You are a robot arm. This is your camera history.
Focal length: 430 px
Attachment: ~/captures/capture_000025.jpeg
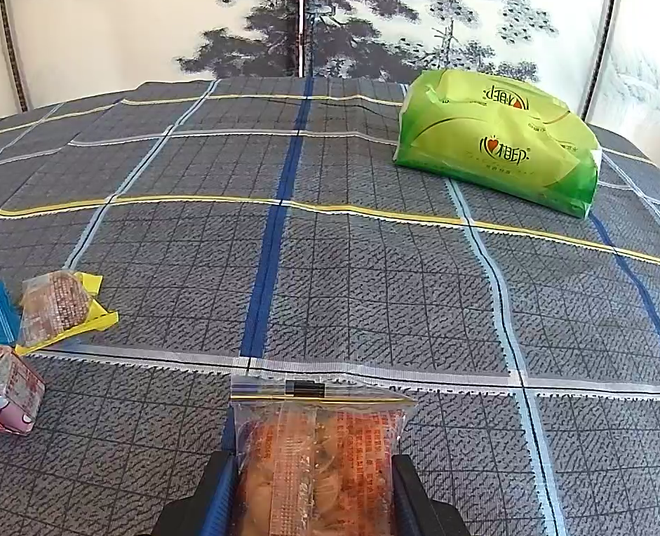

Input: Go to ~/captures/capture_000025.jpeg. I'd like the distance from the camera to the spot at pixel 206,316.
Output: 167 millimeters
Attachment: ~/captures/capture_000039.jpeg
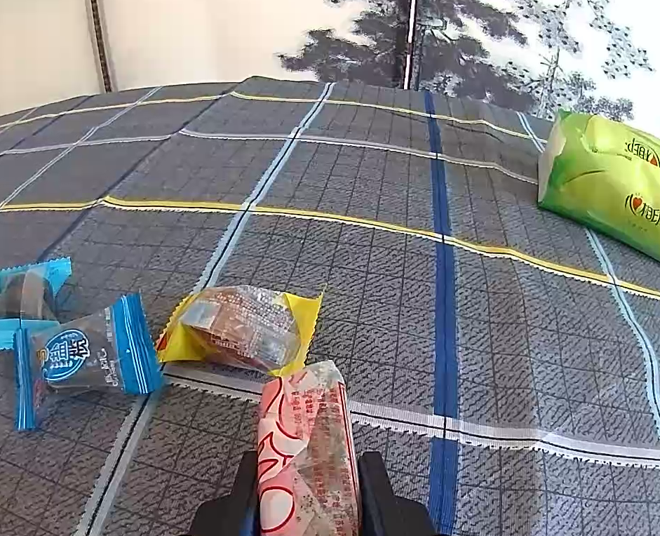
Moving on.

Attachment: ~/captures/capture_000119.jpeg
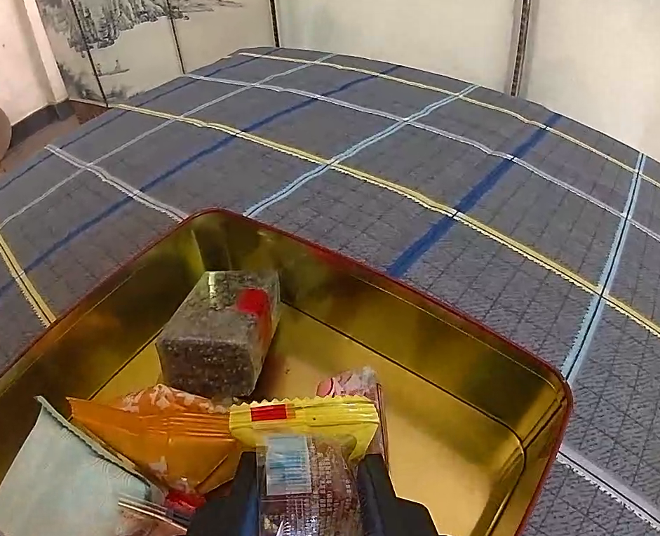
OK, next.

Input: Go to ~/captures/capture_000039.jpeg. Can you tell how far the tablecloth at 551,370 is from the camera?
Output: 155 millimeters
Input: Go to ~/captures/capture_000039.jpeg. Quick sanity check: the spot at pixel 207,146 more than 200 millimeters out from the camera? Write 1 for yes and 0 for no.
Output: 1
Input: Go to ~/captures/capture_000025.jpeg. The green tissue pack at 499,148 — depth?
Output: 245 millimeters
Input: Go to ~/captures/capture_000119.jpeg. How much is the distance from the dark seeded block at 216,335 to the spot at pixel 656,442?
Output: 205 millimeters
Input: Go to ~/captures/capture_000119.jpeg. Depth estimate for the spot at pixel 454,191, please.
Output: 290 millimeters
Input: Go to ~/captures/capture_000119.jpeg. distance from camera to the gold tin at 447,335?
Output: 152 millimeters
